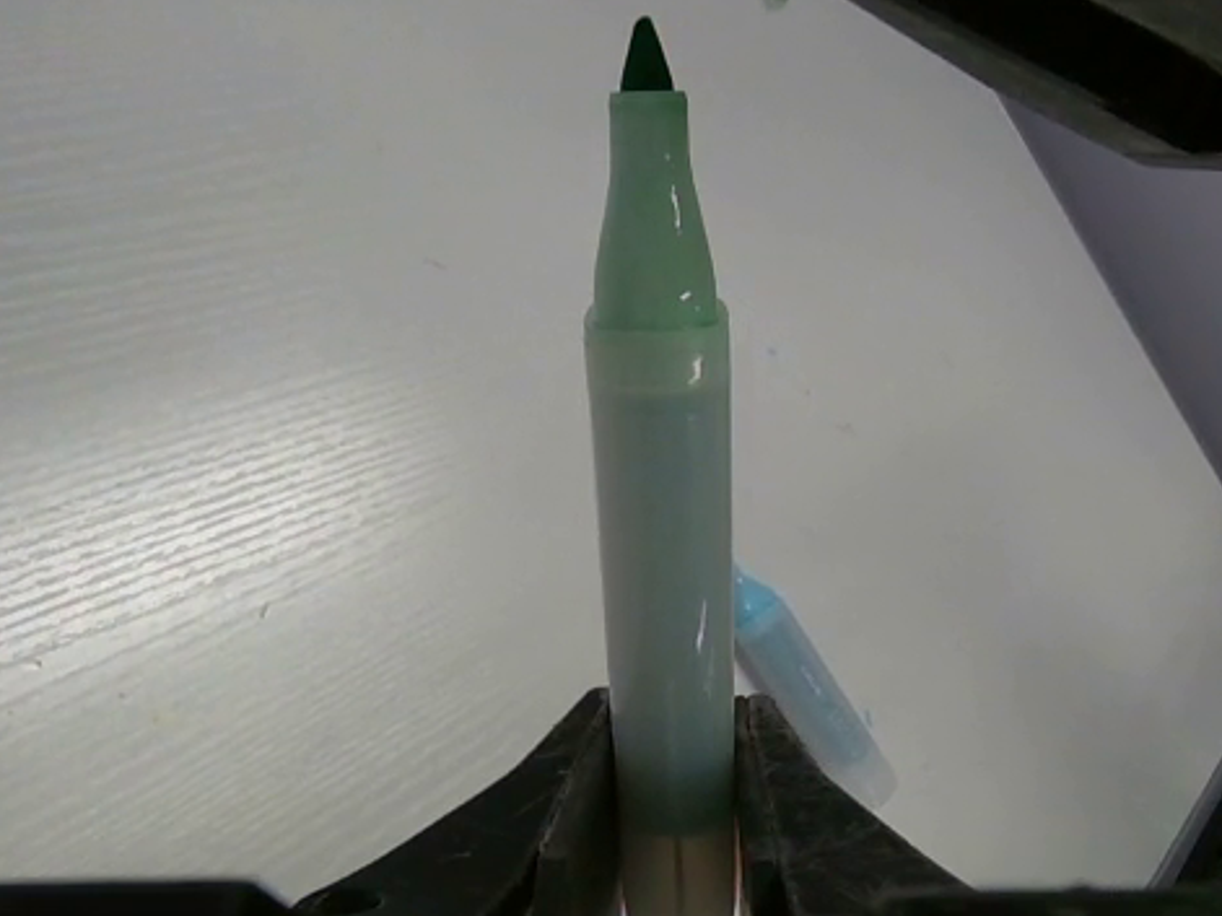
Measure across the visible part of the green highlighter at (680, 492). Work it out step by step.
True span ≈ 1.3 cm
Edge pixels: (598, 495), (730, 491)
Span in the image = √((730 − 598)² + (495 − 491)²) = 132 px
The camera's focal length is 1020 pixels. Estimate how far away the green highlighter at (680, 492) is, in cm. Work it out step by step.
Depth = focal length × true span / span in the image = 1020 × 1.3 / 132 = 10.0 cm
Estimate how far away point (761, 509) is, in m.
0.376
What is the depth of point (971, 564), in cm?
44.1
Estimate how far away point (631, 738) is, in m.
0.117
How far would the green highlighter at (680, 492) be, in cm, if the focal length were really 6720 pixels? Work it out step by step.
Depth = focal length × true span / span in the image = 6720 × 1.3 / 132 = 66.2 cm
